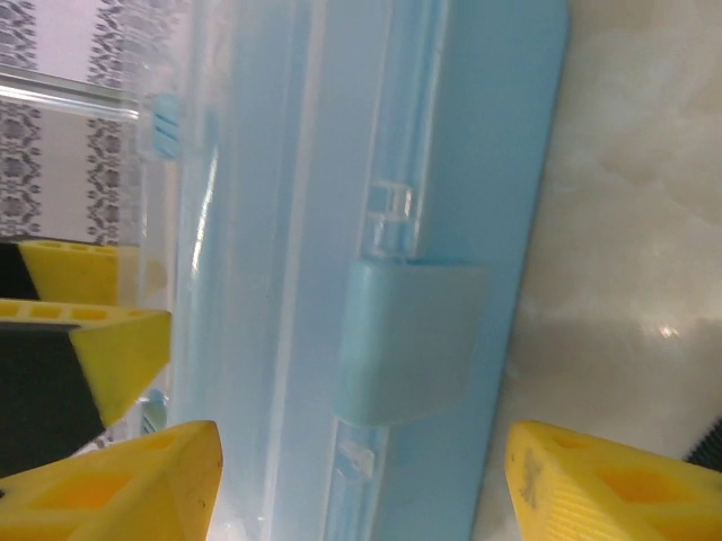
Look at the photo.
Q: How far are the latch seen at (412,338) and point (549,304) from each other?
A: 6.5 centimeters
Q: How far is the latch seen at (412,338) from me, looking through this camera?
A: 13.6 centimeters
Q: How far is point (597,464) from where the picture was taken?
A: 7.1 centimeters
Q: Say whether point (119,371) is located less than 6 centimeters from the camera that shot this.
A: No
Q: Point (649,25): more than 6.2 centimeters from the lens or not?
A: Yes
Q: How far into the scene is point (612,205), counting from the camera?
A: 15.0 centimeters
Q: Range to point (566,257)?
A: 16.3 centimeters
